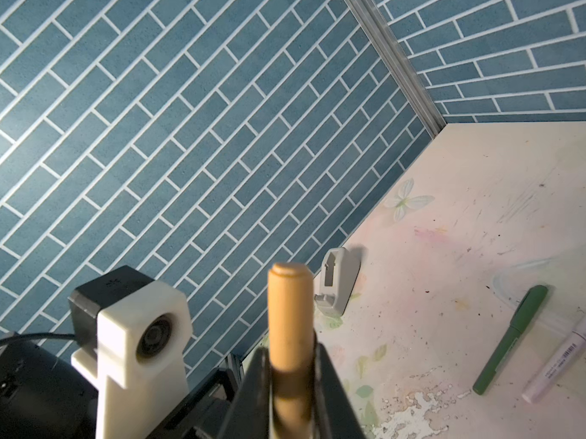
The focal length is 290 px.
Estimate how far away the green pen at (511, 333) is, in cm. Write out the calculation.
Actual span ≈ 14.1 cm
Opposite edges: (476, 393), (541, 284)
Span in the image = √((541 − 476)² + (393 − 284)²) = 127 px
Depth = focal length × actual span ÷ span in the image = 290 × 14.1 ÷ 127 = 32.2 cm
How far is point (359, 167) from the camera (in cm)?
70.5
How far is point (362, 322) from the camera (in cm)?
49.3
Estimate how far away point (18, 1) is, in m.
0.459
